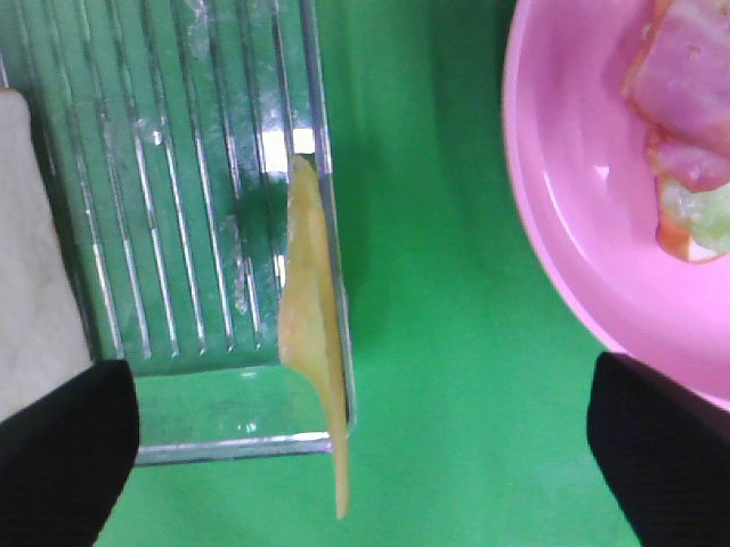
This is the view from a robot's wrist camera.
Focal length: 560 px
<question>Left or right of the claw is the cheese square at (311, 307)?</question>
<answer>Left</answer>
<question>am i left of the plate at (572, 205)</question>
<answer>Yes</answer>
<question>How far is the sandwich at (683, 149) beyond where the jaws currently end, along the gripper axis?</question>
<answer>67 millimetres</answer>
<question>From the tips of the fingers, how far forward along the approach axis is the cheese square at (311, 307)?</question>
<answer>71 millimetres</answer>
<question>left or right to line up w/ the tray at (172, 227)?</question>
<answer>Left</answer>
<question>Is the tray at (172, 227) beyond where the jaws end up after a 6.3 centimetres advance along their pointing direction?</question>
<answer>Yes</answer>
